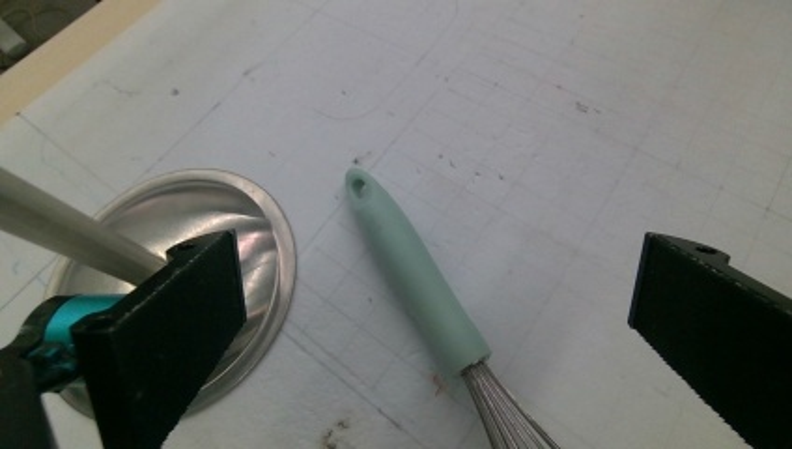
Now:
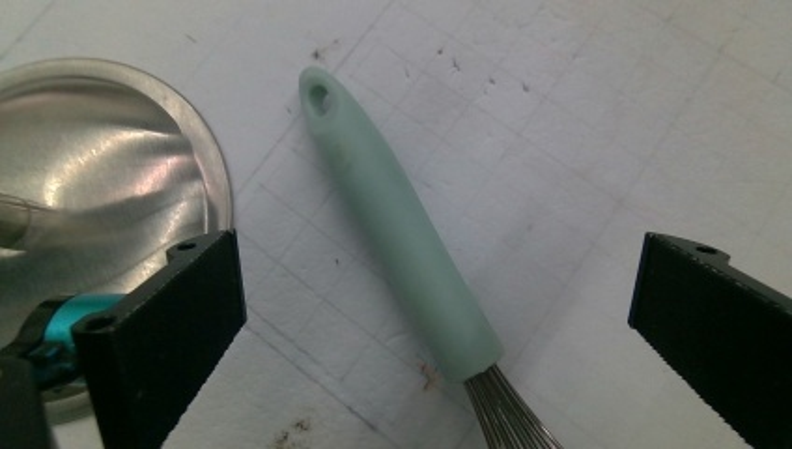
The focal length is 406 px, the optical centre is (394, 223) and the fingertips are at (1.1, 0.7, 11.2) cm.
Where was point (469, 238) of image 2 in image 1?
[466, 281]
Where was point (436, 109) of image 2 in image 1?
[438, 193]
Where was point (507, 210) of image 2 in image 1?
[492, 260]
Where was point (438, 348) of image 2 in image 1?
[443, 351]
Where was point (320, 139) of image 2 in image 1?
[359, 213]
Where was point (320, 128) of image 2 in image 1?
[359, 206]
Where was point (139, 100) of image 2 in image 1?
[235, 194]
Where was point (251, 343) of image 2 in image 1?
[305, 361]
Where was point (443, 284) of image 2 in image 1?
[445, 304]
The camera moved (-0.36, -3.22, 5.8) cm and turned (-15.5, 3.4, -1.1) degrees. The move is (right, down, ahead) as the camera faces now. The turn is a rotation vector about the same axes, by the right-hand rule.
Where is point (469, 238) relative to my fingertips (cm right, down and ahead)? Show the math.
In image 1: (466, 281)
Lens distortion: small
With the camera's turn undone = (466, 281) rotated by (15.5, -3.4, 1.1) degrees = (441, 172)
Disparity in y = 172 - 238 = -66 px
Pixels from centre = 172 - 223 = -51 px
Depth = (focal length * move down - pixels from centre * move ahead) / disparity = (406 * (-3.22) - (-51) * 5.8) / (-66) = (-1307.32 - (-295.8)) / (-66) = -1011.52 / (-66) = 15.3 cm
Right of the camera = (x - centre x) * depth / focal length = (469 - 394) * 15.3 / 406 = 2.8 cm
Down from the camera = (y - centre y) * depth / focal length = (238 - 223) * 15.3 / 406 = 0.6 cm
From the fingertips = (right, down, depth) - fingertips = (2.8, 0.6, 15.3) - (1.1, 0.7, 11.2) = (1.7, -0.1, 4.1) cm
Between the fingers? no
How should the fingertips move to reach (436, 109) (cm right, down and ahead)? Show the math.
In image 1: (438, 193)
Lens distortion: small
With the camera's turn undone = (438, 193) rotated by (15.5, -3.4, 1.1) degrees = (417, 79)
Disparity in y = 79 - 109 = -30 px
Pixels from centre = 79 - 223 = -144 px
Depth = (focal length * move down - pixels from centre * move ahead) / disparity = (406 * (-3.22) - (-144) * 5.8) / (-30) = (-1307.32 - (-835.2)) / (-30) = -472.12 / (-30) = 15.7 cm
Right of the camera = (x - centre x) * depth / focal length = (436 - 394) * 15.7 / 406 = 1.6 cm
Down from the camera = (y - centre y) * depth / focal length = (109 - 223) * 15.7 / 406 = -4.4 cm
From the fingertips = (right, down, depth) - fingertips = (1.6, -4.4, 15.7) - (1.1, 0.7, 11.2) = (0.5, -5.1, 4.5) cm
Between the fingers? no
